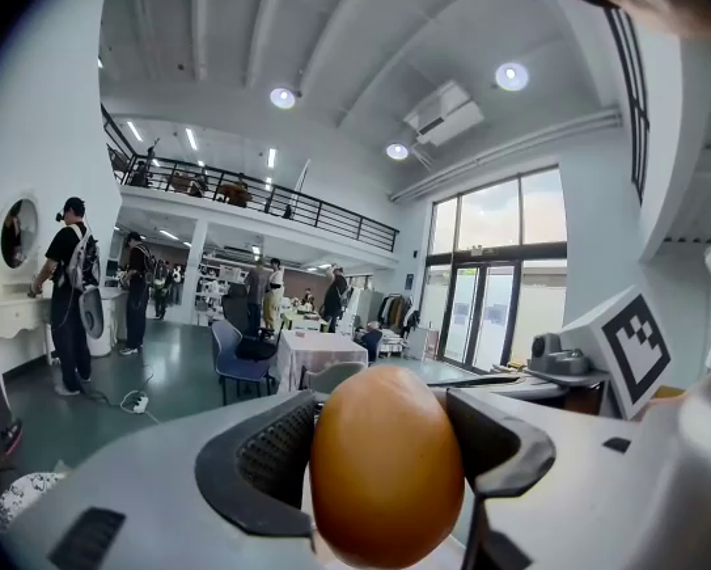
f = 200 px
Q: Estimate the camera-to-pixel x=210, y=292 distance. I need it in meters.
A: 4.18m
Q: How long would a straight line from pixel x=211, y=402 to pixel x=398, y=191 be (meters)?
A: 6.59m
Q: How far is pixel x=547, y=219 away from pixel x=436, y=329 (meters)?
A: 3.45m
